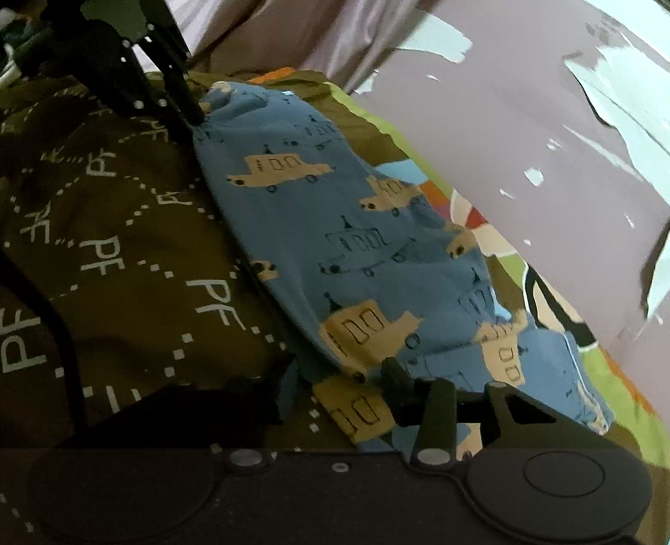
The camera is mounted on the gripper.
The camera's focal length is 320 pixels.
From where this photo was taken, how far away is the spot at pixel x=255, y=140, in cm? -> Close to 27.1 centimetres.
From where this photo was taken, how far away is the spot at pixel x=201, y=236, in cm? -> Close to 18.7 centimetres.
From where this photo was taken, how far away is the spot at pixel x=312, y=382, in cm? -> Close to 15.3 centimetres.
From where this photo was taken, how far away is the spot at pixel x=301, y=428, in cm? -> Close to 13.3 centimetres.
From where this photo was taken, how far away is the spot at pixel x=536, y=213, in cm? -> Close to 39.8 centimetres.
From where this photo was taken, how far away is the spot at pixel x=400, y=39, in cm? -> Close to 44.7 centimetres.
